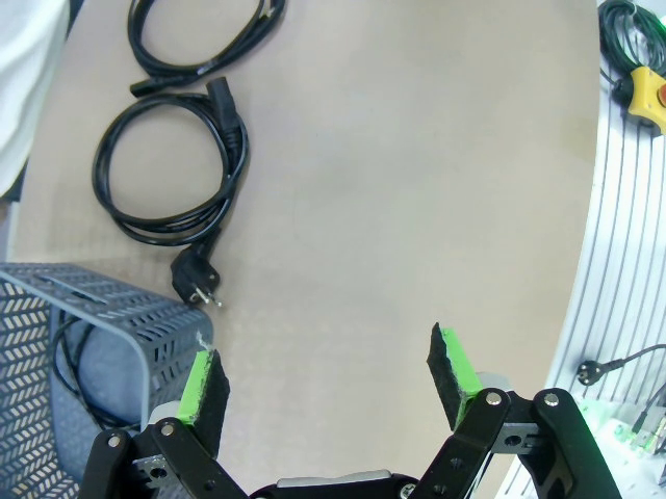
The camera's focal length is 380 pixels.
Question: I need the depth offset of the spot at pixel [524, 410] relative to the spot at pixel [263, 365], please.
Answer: Roughly -226 millimeters

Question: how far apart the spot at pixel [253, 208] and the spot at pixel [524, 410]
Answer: Roughly 266 millimeters

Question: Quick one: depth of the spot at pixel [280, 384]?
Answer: Roughly 318 millimeters

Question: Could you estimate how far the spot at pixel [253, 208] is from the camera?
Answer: Roughly 313 millimeters

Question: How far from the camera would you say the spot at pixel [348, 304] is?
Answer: Roughly 310 millimeters

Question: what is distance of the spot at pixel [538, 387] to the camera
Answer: Roughly 299 millimeters

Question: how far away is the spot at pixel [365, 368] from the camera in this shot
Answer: Roughly 311 millimeters

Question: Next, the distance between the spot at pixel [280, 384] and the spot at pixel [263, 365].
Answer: Roughly 22 millimeters

